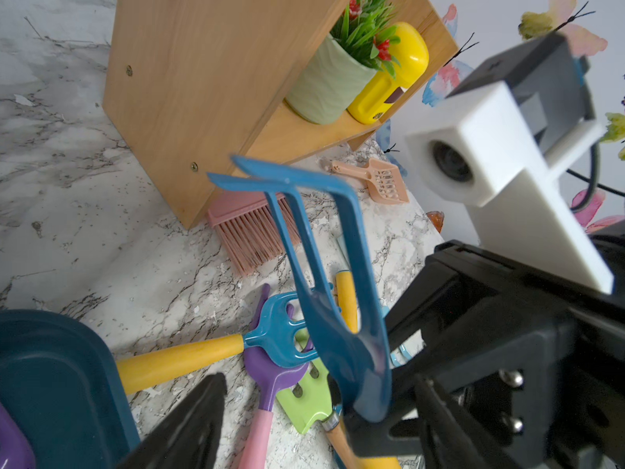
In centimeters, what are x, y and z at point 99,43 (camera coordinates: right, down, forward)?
(-24.3, -20.5, 31.0)

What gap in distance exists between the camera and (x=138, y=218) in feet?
0.860

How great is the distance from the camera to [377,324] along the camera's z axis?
81mm

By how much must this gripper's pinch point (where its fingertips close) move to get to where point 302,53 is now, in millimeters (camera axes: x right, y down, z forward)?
(-7, -149, 57)

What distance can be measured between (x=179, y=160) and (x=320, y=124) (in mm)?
187

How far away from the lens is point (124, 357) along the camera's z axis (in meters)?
0.216

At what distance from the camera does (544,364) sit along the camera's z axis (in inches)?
3.12

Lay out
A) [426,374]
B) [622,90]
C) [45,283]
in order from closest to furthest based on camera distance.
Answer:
[426,374], [45,283], [622,90]

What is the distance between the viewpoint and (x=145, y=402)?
0.697 ft

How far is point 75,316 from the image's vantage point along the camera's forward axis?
0.685 ft

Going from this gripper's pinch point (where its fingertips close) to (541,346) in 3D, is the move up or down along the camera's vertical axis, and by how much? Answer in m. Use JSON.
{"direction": "up", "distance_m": 0.020}

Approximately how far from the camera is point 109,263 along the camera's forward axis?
234mm

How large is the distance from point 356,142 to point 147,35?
381mm

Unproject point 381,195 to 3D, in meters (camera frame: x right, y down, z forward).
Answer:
(0.131, -0.068, 0.495)

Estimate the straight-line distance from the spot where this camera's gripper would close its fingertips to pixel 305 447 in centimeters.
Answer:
23.3

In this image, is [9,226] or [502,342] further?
[9,226]

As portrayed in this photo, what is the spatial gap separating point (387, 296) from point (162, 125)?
14.38 inches

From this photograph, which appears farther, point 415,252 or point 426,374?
point 415,252

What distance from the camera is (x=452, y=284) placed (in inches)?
4.28

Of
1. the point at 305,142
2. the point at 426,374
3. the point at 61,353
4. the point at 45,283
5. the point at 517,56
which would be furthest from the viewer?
the point at 305,142

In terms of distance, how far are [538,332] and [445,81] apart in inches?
22.94

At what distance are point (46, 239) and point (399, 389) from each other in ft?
0.921

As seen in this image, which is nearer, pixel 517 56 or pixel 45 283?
pixel 517 56

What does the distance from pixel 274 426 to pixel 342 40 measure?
37.5 cm

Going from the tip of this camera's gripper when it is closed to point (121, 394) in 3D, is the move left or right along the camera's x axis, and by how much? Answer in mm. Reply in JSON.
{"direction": "left", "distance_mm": 112}

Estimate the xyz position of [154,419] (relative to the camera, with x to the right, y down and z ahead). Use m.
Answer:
(-0.127, 0.139, 0.212)

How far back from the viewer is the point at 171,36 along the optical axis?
0.196 m
